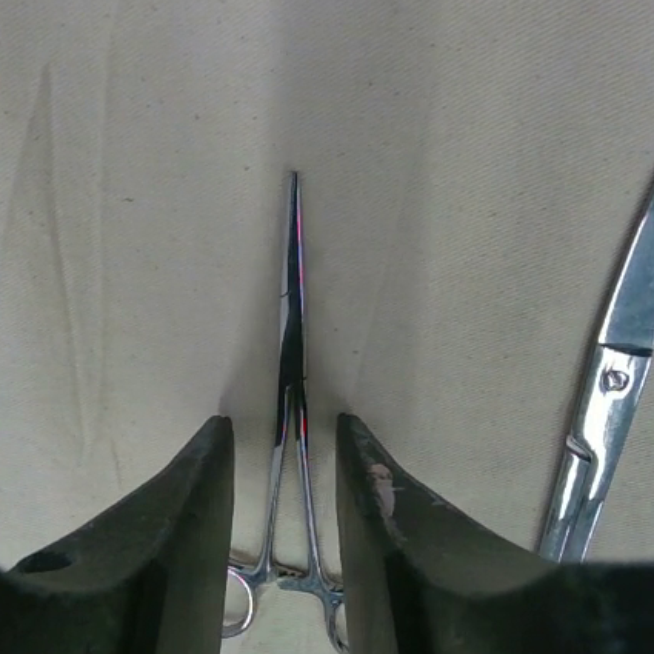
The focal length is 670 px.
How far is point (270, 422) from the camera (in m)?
0.151
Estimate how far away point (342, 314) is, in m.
0.136
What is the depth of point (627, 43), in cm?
10.6
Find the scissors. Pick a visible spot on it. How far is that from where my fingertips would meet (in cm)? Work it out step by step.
Where the fingertips would meet: at (283, 430), depth ≈ 14.9 cm
Scissors: at (633, 313), depth ≈ 12.5 cm
Ahead = object depth - fingertip depth = 12.5 - 14.9 = -2.4 cm
Right of the fingertips ≈ 6.7 cm
Down from the fingertips ≈ -2.5 cm
Distance = sqrt(ahead^2 + right^2 + down^2) = sqrt((-2.4)^2 + 6.7^2 + (-2.5)^2) = 7.5 cm
